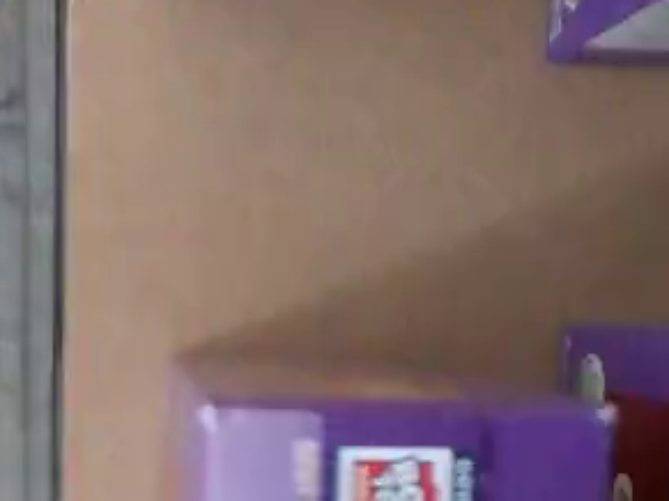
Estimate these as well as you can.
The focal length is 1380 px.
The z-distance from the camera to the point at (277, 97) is 354 mm.
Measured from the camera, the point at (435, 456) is 149 mm away.
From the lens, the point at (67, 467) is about 344 mm away.
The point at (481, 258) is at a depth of 359 mm.
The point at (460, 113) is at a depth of 360 mm.
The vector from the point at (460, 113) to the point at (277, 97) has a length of 47 mm.
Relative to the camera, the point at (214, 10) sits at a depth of 353 mm.
